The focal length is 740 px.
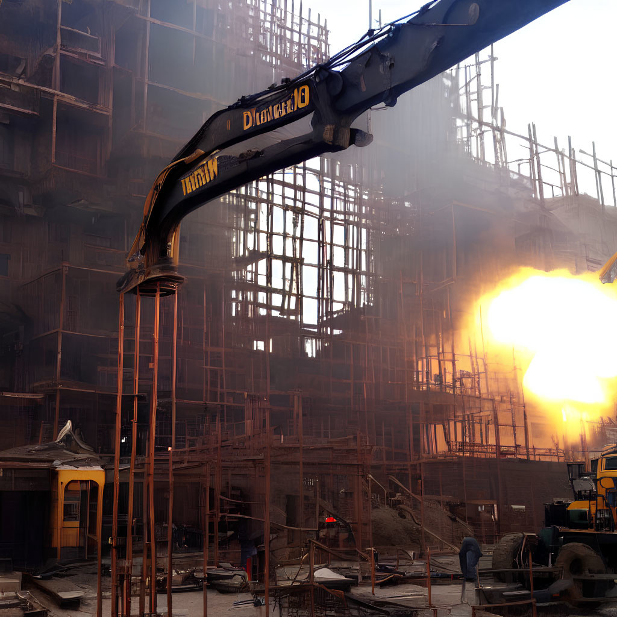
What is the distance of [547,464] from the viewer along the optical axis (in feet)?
113

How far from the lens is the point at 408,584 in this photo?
59.0 ft

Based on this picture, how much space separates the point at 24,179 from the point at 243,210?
11.4 meters

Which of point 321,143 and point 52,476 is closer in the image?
point 321,143

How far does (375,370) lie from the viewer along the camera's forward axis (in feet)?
144

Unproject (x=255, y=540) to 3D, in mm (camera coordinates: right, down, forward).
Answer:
(-1648, 7160, 22844)

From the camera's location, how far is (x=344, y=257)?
149ft

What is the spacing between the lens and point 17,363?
35594 mm

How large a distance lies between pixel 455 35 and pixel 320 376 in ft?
111

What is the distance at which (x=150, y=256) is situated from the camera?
11.4 metres

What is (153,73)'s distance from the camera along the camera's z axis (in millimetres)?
41188

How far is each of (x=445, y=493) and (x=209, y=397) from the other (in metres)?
12.0

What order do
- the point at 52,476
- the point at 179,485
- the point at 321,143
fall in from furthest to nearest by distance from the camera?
1. the point at 179,485
2. the point at 52,476
3. the point at 321,143

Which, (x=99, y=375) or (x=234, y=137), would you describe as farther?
(x=99, y=375)

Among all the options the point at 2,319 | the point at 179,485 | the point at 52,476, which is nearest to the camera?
the point at 52,476

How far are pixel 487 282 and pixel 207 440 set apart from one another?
31319mm

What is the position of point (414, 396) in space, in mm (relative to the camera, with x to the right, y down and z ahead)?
(5939, 4930, 41281)

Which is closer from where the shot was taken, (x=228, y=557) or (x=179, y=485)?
(x=228, y=557)

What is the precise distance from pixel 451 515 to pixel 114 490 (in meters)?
22.6

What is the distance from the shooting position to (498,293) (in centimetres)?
5394

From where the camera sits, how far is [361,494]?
2019 cm

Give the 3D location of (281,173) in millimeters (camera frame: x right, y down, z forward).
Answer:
(-1593, -7999, 43906)

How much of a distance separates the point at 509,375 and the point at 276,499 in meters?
31.6
